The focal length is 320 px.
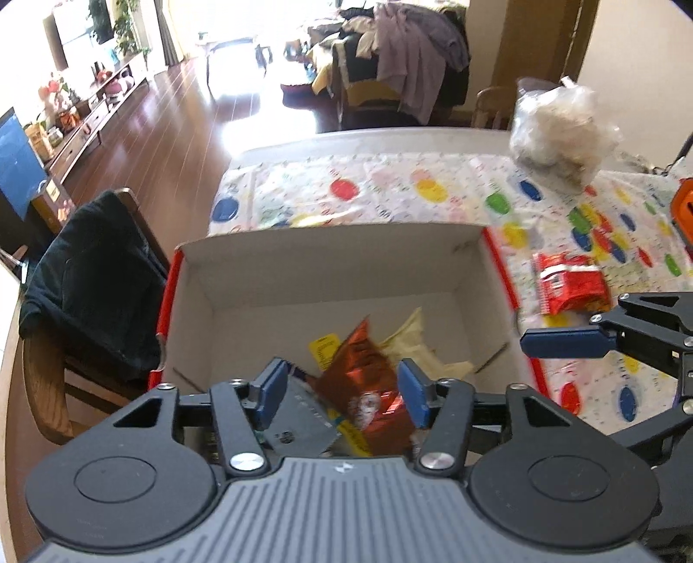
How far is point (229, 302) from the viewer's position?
33.1 centimetres

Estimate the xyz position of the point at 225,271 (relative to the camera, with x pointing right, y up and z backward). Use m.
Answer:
(-0.111, 0.017, -0.294)

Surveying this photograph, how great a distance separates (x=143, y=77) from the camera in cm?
270.6

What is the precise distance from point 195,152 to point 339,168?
6.145ft

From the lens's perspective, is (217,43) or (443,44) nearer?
(443,44)

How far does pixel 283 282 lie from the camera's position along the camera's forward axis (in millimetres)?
316

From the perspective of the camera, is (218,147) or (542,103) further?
(218,147)

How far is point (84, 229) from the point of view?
39.3cm

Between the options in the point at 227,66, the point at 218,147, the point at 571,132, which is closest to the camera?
the point at 571,132

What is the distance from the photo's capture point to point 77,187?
1747 millimetres

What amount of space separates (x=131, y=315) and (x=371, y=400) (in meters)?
0.468

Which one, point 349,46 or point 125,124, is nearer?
point 349,46

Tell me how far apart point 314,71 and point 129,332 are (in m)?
2.513

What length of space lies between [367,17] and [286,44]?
200.6 centimetres

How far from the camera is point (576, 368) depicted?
0.985 ft

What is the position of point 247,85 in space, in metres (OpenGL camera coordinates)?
(-0.894, 1.913, -2.537)

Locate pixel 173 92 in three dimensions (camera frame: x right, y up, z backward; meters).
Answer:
(-1.786, 2.073, -2.631)

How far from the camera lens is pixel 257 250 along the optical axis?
28.0 cm

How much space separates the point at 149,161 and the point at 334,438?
236.3 cm

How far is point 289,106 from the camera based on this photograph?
221.2 cm

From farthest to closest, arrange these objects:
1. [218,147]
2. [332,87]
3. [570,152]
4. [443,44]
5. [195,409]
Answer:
[218,147] > [332,87] > [443,44] > [570,152] > [195,409]

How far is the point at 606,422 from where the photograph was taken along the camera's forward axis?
0.258 m

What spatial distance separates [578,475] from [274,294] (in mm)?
309
